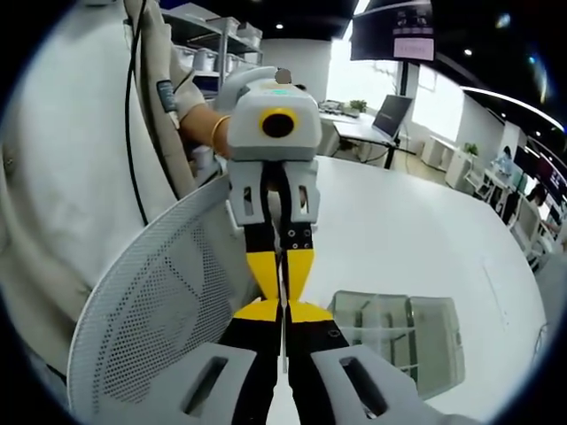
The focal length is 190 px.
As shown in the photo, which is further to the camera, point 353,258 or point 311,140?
point 353,258

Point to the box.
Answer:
(399,340)

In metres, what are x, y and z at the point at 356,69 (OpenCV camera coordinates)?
(1.705, -3.471, 3.167)

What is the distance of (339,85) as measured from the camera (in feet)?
11.587

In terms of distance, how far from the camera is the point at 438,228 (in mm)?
397

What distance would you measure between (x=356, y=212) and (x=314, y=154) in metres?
0.318

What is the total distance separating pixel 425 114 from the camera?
3.168 meters

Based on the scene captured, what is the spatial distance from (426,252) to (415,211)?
178 mm

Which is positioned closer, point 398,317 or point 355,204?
point 398,317

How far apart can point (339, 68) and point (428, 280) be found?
15.822ft

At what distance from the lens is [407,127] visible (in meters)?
3.554

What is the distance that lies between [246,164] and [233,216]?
4.8cm

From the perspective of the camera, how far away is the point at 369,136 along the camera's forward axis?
2.332 feet

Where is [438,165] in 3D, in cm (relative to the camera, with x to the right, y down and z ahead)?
(368.3, -122.0, 321.1)

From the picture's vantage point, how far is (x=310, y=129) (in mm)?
128

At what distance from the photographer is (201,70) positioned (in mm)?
1245

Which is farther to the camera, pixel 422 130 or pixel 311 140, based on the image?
pixel 422 130

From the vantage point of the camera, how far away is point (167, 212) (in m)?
0.164
